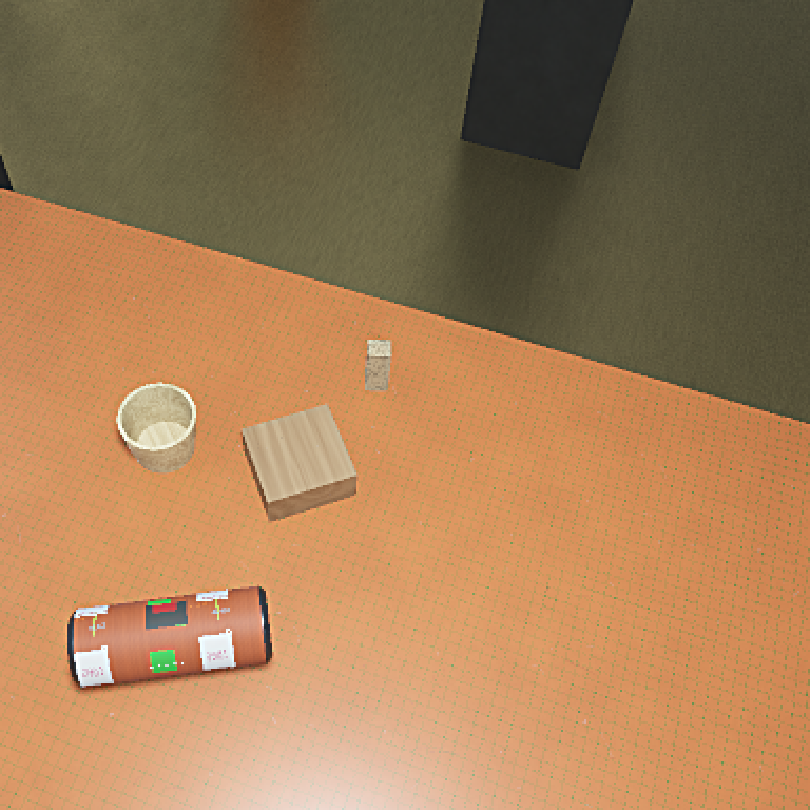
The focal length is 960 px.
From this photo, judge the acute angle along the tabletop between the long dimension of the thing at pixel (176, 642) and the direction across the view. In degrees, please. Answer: 11°
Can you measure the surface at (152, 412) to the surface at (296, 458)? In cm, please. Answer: 12.8 cm
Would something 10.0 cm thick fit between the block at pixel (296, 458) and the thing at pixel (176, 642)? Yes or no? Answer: no
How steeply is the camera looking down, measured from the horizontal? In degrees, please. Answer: 57°
